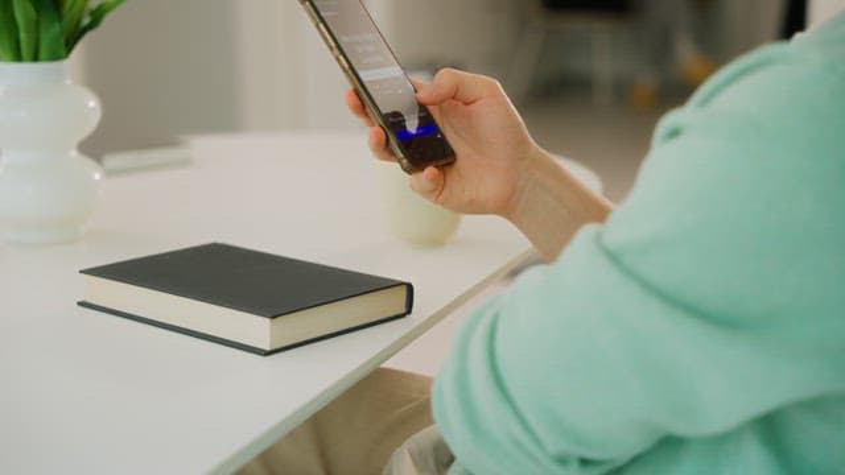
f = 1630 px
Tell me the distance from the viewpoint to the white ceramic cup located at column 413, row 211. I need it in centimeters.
Depth: 142.0 cm.

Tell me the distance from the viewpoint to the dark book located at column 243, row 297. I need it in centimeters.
Depth: 115.7 cm.

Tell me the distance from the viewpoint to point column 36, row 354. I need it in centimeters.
Depth: 112.8 cm.

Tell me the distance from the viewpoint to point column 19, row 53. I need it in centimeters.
Depth: 140.9 cm.

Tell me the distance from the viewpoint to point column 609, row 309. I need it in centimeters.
Depth: 92.3 cm.

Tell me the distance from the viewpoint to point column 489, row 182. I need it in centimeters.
Depth: 135.3 cm.

